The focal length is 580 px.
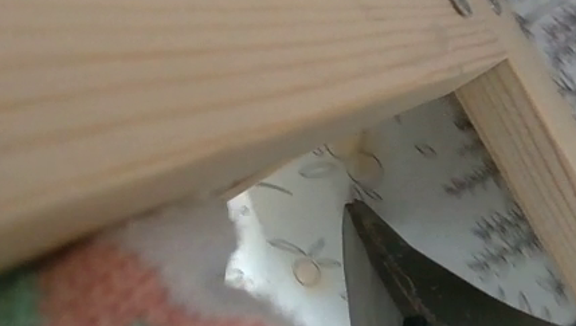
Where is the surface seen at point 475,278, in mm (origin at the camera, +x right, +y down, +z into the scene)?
(45, 28, 140)

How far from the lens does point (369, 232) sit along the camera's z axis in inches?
4.60

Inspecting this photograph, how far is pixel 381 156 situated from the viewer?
14.5cm

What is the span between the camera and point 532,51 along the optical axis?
0.393 feet

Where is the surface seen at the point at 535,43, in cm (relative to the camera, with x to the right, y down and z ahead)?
(5.2, -2.5, 12.1)

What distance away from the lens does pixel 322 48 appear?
0.066 metres

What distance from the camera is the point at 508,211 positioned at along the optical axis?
132mm

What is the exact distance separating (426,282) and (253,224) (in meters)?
0.086

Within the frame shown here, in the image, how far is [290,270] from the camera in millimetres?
168

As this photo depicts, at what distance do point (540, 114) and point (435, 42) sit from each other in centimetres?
3.8

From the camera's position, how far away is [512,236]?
0.133 metres

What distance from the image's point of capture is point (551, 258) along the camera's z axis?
0.424 ft

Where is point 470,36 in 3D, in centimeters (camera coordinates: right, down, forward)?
(3.2, -2.2, 10.0)

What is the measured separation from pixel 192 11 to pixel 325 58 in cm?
1.8

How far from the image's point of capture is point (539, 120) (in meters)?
0.114
